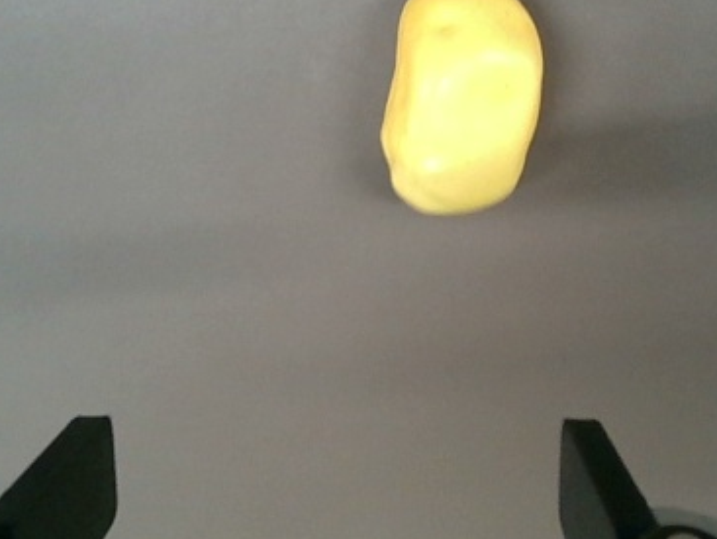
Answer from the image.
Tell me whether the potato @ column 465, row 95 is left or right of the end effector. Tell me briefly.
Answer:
Measured against the claw, the potato @ column 465, row 95 lies right.
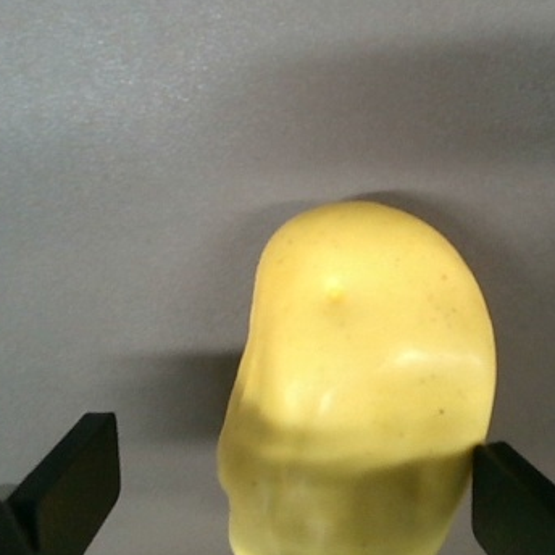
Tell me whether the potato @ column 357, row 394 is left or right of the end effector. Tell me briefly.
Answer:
Measured against the claw, the potato @ column 357, row 394 lies right.
